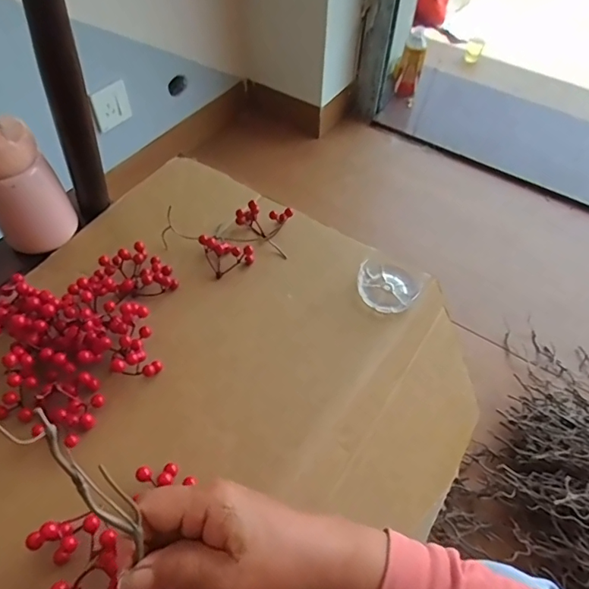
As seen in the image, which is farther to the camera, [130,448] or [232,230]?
[232,230]

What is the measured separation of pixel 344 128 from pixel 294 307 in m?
0.947

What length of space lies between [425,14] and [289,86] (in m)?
0.848

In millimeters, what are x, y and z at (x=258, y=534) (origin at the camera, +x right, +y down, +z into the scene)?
(-19, 128, 255)

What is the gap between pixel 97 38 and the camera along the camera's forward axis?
98.2 cm

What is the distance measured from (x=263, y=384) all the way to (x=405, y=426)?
16.0cm

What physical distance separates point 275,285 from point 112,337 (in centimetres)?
16.5

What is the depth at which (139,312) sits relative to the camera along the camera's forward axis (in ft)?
1.411

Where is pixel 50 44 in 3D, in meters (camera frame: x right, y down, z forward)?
(-0.195, -0.200, 0.384)

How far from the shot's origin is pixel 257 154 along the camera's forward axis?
4.294 ft

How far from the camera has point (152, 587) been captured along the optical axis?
0.825 ft

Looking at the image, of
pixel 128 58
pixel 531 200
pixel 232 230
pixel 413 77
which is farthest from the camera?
pixel 413 77

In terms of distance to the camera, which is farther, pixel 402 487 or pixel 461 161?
pixel 461 161

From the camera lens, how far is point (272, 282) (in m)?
0.500

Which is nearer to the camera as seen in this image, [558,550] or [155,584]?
[155,584]

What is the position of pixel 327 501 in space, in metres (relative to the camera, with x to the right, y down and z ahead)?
(0.028, 0.174, 0.404)

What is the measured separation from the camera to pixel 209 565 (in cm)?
24.8

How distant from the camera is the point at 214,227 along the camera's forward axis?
543 millimetres

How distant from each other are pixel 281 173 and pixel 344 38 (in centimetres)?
35.2

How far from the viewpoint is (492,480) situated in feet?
2.470

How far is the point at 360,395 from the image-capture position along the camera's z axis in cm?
45.0

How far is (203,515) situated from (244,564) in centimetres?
3.2

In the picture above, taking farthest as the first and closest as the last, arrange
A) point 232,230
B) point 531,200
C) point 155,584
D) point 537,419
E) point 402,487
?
point 531,200, point 537,419, point 232,230, point 402,487, point 155,584
